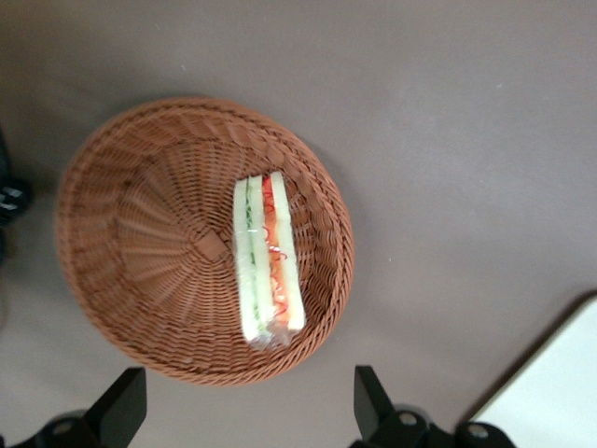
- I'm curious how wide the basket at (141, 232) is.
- 0.286 m wide.
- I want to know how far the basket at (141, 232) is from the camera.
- Estimated at 0.378 m.
